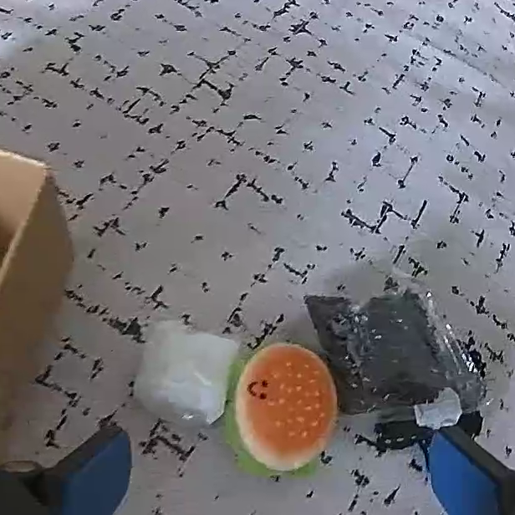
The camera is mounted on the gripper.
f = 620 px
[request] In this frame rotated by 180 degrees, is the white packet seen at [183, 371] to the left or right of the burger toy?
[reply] right
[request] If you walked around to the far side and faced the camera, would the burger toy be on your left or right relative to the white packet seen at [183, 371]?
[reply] left
